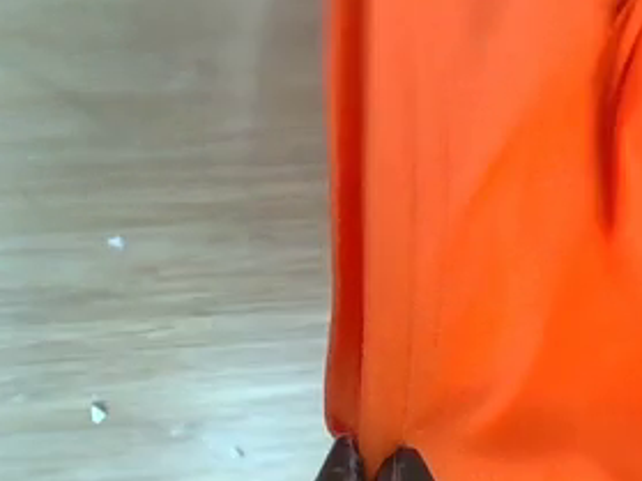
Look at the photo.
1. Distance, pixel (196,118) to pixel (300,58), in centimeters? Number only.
3.6
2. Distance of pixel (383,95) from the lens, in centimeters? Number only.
26.9
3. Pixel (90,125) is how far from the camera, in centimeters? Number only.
27.6
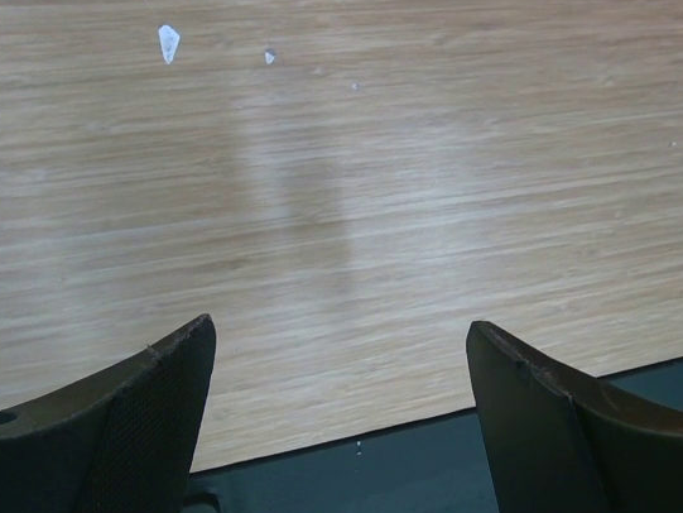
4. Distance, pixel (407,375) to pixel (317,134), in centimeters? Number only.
14.7
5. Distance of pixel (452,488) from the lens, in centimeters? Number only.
30.9
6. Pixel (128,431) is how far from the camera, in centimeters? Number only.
8.9
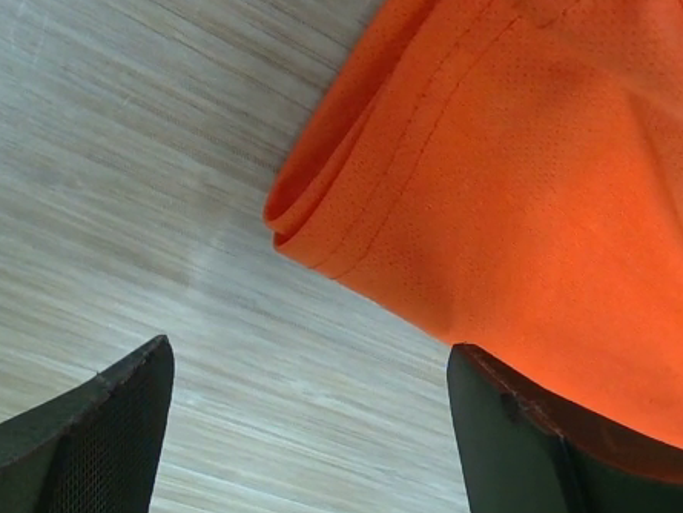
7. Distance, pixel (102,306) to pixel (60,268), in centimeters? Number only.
1.5
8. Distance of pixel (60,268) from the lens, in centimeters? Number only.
15.7
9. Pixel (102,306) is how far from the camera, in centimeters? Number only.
16.4
